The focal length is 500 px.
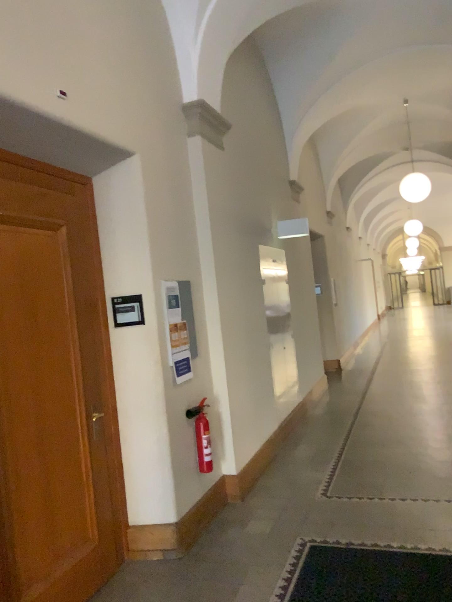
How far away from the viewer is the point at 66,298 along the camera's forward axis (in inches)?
116

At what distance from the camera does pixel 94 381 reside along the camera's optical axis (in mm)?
3146

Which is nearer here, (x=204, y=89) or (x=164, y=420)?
(x=164, y=420)

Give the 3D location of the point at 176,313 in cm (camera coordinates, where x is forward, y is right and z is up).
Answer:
(355, -35, -13)

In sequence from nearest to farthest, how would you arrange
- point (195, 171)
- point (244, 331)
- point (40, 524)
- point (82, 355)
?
point (40, 524) < point (82, 355) < point (195, 171) < point (244, 331)

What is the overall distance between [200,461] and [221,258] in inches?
66.3

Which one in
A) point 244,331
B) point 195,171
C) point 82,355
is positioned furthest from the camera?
point 244,331

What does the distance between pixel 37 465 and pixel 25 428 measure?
0.22 m

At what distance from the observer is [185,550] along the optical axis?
331 centimetres

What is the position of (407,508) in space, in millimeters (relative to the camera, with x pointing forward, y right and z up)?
(3574, 1311, -1537)

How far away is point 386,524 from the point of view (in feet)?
11.0

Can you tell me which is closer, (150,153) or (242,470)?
(150,153)

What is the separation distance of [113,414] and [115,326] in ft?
1.91

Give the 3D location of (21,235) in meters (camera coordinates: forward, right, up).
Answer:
(2.66, -1.09, 0.32)

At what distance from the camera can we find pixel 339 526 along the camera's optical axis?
339cm

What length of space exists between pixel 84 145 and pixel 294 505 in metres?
2.96

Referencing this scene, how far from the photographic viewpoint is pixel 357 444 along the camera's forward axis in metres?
4.97

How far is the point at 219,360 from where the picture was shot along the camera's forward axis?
4.14m

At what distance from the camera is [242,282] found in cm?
472

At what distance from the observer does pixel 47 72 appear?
2.49 meters

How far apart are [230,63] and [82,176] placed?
8.15ft

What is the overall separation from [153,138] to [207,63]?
1.17 meters

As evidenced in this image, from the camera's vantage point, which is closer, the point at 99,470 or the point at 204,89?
the point at 99,470
